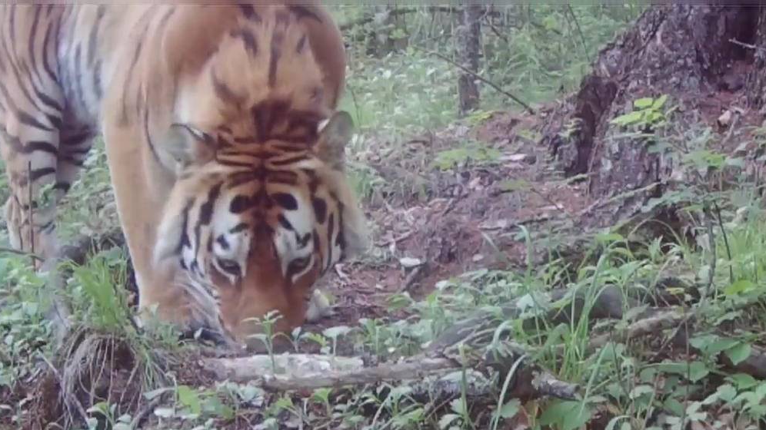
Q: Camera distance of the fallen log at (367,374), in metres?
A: 2.80
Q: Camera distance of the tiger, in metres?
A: 3.06
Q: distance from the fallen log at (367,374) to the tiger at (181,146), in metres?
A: 0.58
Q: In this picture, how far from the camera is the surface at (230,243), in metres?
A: 3.00
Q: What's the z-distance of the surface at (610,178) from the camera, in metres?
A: 3.00
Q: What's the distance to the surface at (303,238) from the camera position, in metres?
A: 3.03
